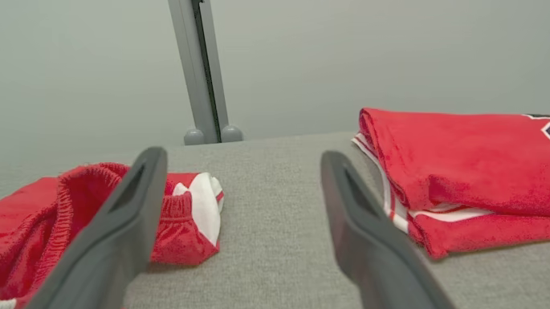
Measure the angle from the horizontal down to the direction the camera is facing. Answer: roughly 32°
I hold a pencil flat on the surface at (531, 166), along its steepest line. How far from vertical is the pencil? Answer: roughly 85°
